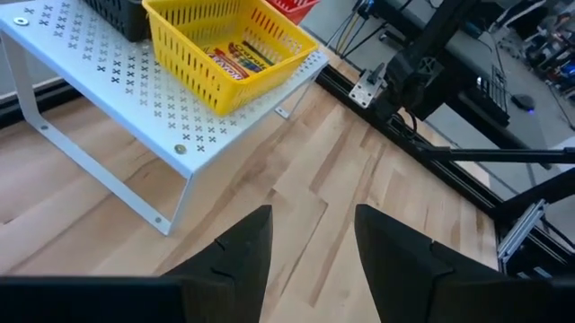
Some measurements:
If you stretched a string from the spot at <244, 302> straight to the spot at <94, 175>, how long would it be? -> 13.4 in.
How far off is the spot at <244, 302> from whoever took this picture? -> 2.5 in.
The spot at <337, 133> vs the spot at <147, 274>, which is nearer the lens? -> The spot at <147, 274>.
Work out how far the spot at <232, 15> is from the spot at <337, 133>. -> 12.5 in.
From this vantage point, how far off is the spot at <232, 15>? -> 13.3 in.
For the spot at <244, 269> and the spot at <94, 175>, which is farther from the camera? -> The spot at <94, 175>.
